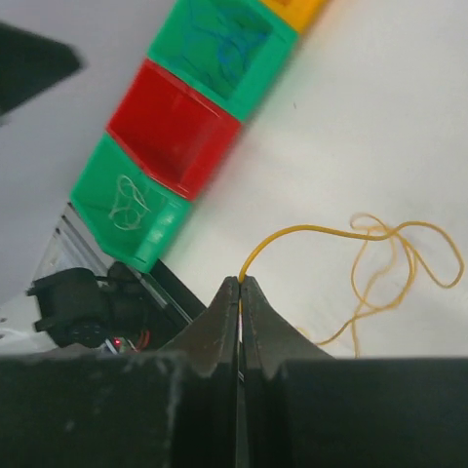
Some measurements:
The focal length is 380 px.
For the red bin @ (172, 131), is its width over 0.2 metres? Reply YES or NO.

NO.

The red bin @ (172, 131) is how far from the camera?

Depth: 593 millimetres.

